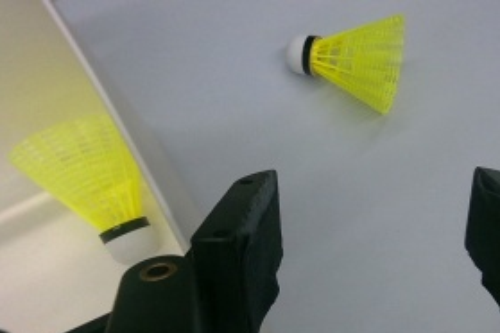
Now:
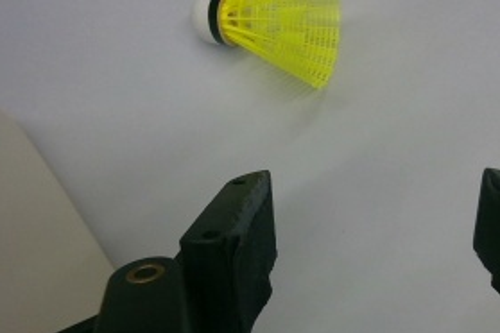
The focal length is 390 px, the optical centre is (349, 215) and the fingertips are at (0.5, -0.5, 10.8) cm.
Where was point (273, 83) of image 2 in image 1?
[345, 108]
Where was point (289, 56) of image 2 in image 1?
[360, 86]
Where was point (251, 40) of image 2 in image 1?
[334, 73]
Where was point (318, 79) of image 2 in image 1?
[382, 106]
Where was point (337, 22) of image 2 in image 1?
[399, 62]
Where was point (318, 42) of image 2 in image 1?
[383, 77]
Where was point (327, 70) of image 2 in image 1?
[388, 100]
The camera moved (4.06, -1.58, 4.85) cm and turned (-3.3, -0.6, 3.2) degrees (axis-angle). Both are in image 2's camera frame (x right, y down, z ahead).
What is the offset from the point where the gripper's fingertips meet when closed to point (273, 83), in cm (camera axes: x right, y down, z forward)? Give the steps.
Match in image 1: (345, 108)
Lens distortion: small
Without the rotation = (345, 108) rotated by (3.3, 0.6, -3.2) degrees = (342, 84)
Shift in x = 342 - 273 = 69 px
Pixels from centre = 342 - 349 = -7 px
Depth = (focal length * move right - pixels from centre * move ahead) / shift = (390 * 4.06 - (-7) * 4.85) / 69 = (1583.4 - (-33.95)) / 69 = 1617.35 / 69 = 23.4 cm
Right of the camera = (x - centre x) * depth / focal length = (273 - 349) * 23.4 / 390 = -4.6 cm
Down from the camera = (y - centre y) * depth / focal length = (83 - 215) * 23.4 / 390 = -7.9 cm
From the fingertips = (right, down, depth) - fingertips = (-4.6, -7.9, 23.4) - (0.5, -0.5, 10.8) = (-5.1, -7.4, 12.6) cm
Is that point where the fingertips would close? no
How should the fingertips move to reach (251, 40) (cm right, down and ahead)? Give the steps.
Match in image 1: (334, 73)
Lens distortion: small
Without the rotation = (334, 73) rotated by (3.3, 0.6, -3.2) degrees = (329, 48)
Shift in x = 329 - 251 = 78 px
Pixels from centre = 329 - 349 = -20 px
Depth = (focal length * move right - pixels from centre * move ahead) / shift = (390 * 4.06 - (-20) * 4.85) / 78 = (1583.4 - (-97)) / 78 = 1680.4 / 78 = 21.5 cm
Right of the camera = (x - centre x) * depth / focal length = (251 - 349) * 21.5 / 390 = -5.4 cm
Down from the camera = (y - centre y) * depth / focal length = (40 - 215) * 21.5 / 390 = -9.6 cm
From the fingertips = (right, down, depth) - fingertips = (-5.4, -9.6, 21.5) - (0.5, -0.5, 10.8) = (-5.9, -9.1, 10.7) cm
Is that point where the fingertips would close? no
